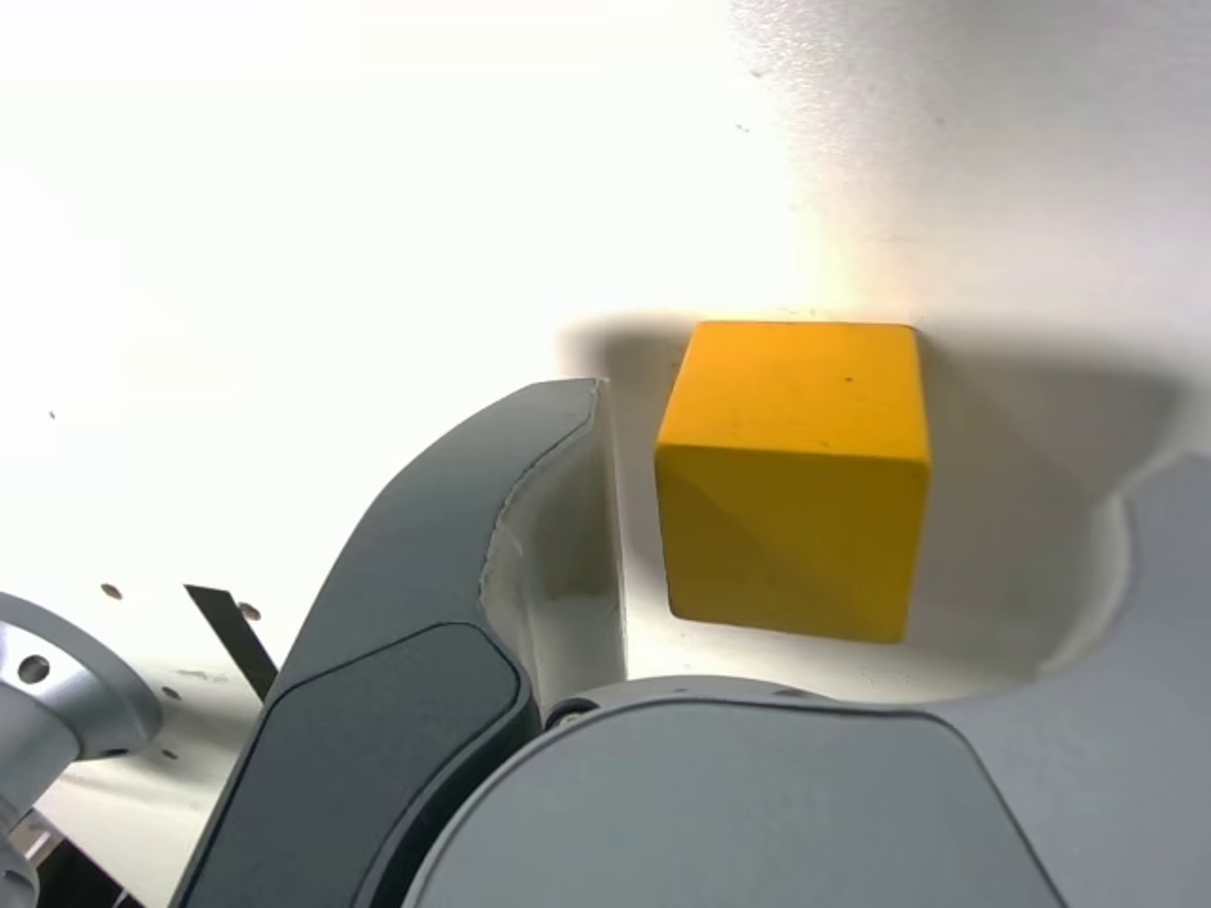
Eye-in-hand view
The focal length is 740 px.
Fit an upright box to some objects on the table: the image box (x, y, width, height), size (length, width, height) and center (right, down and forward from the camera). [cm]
- yellow cube: [655, 322, 274, 319], [3.6, 3.2, 4.8], [3.2, 0.0, 12.6] cm

